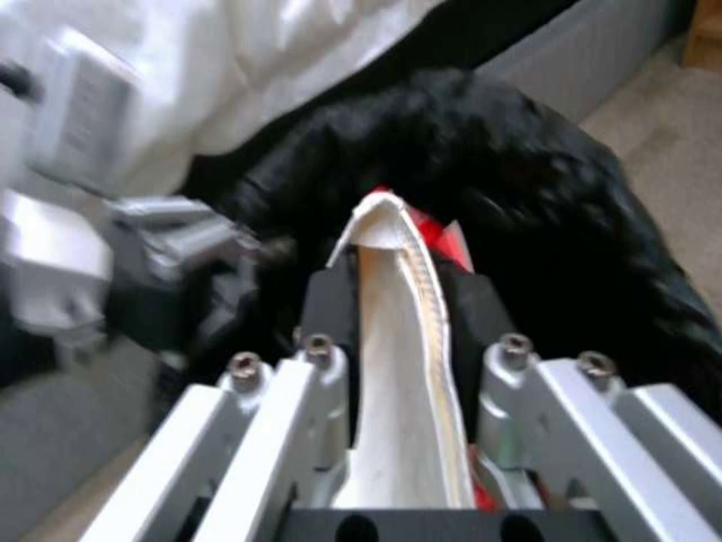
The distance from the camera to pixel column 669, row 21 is 81 cm.
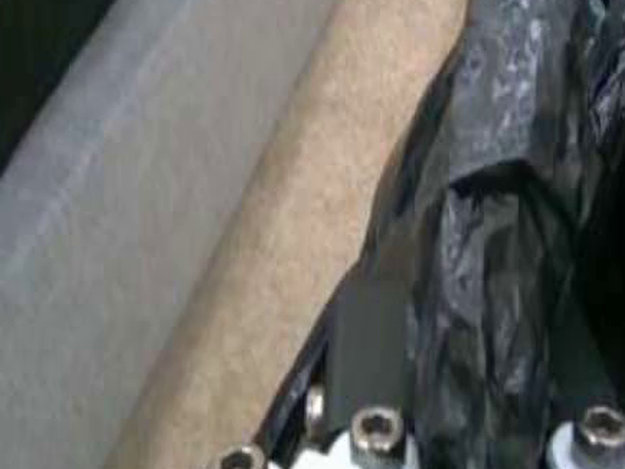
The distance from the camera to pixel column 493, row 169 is 11 cm.
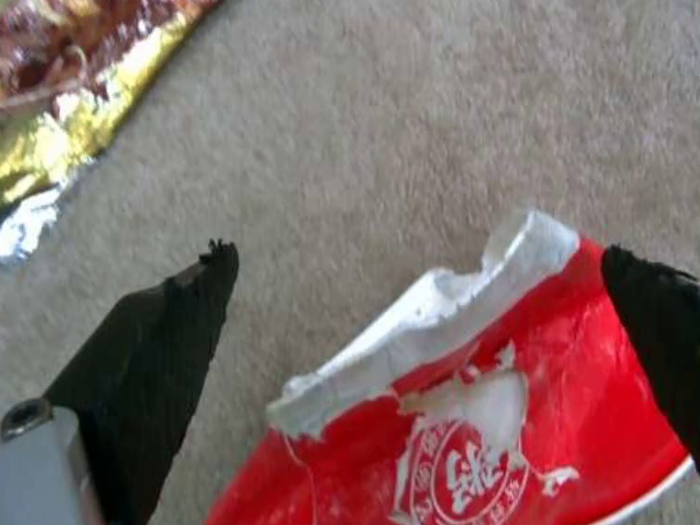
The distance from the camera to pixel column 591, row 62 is 19 cm.
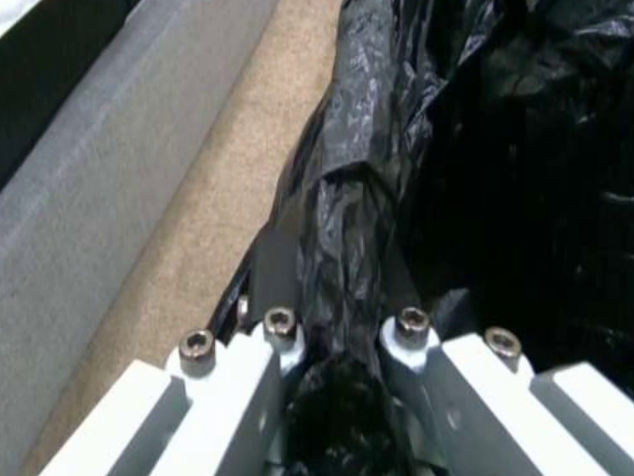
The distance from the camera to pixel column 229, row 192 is 56 cm.
